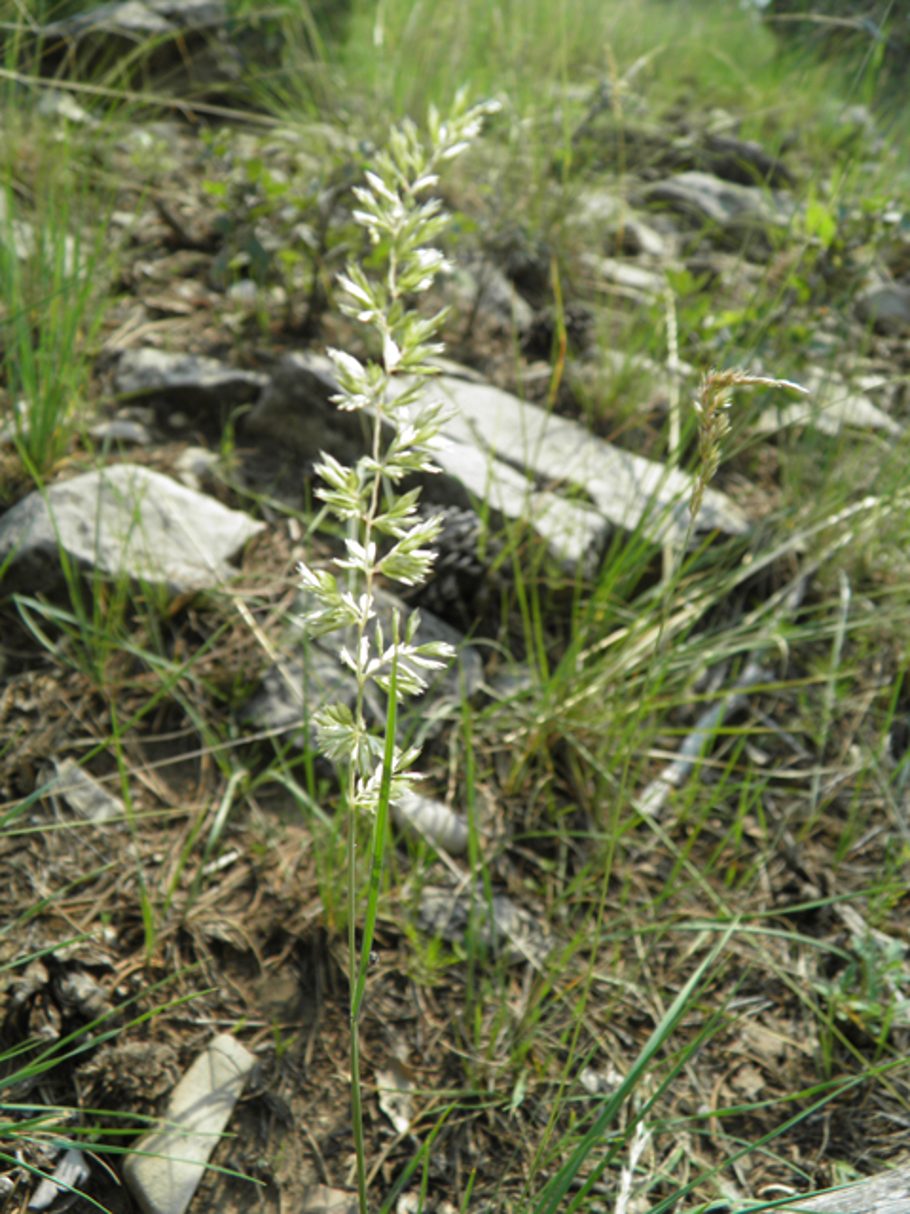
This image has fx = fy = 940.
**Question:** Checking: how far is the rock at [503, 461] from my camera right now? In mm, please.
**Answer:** 396 mm

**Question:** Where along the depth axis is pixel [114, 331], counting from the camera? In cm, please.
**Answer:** 42.4 cm

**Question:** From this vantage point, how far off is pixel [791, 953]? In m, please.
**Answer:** 0.285 m

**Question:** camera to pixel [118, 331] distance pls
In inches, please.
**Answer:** 16.7 in

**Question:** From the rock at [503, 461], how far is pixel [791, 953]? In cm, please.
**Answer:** 21.6 cm

